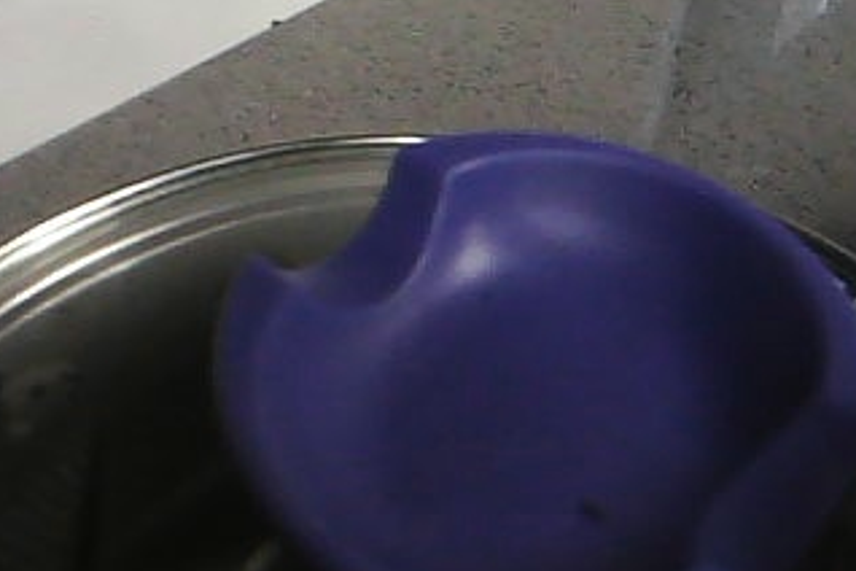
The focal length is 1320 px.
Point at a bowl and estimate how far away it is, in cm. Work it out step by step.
Position in the image: (566, 410)
Edge pixels: (322, 265), (808, 547)
Size in the image = √((808 − 322)² + (547 − 265)²) = 562 px
Real size ≈ 5.4 cm
Depth = focal length × real size ÷ size in the image = 1320 × 5.4 ÷ 562 = 12.7 cm
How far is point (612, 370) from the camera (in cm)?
13.2
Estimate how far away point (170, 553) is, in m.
0.20
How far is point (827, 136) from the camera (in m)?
0.49
